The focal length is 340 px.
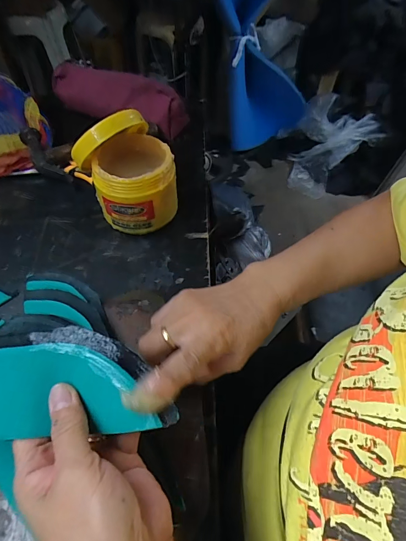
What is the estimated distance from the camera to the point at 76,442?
0.189 m

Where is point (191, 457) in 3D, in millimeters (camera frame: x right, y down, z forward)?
(-9, 149, 268)

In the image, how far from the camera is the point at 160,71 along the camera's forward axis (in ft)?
6.602

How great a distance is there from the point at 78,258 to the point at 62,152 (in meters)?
0.176

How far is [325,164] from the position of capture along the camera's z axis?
1523mm

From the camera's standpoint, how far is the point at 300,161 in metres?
1.602

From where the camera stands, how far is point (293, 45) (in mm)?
1530

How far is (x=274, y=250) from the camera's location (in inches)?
51.22

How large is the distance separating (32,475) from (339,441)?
0.585ft

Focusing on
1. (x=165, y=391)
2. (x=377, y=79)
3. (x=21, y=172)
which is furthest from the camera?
(x=377, y=79)

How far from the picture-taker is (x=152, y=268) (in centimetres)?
40.1

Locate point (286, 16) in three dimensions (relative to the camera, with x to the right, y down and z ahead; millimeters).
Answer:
(420, -1273, 1681)

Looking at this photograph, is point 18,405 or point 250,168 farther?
point 250,168

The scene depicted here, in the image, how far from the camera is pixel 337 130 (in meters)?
1.492

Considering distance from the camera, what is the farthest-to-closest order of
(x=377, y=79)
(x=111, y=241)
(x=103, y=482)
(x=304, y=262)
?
(x=377, y=79), (x=111, y=241), (x=304, y=262), (x=103, y=482)

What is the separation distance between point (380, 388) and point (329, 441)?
45 millimetres

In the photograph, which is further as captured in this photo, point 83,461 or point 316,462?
point 316,462

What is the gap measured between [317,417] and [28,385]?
200 millimetres

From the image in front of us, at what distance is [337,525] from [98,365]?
6.34 inches

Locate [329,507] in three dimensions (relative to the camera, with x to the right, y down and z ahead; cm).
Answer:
(6.9, 12.8, 18.2)

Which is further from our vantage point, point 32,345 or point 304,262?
point 304,262

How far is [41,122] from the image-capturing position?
50.9 cm

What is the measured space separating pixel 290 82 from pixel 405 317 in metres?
1.814
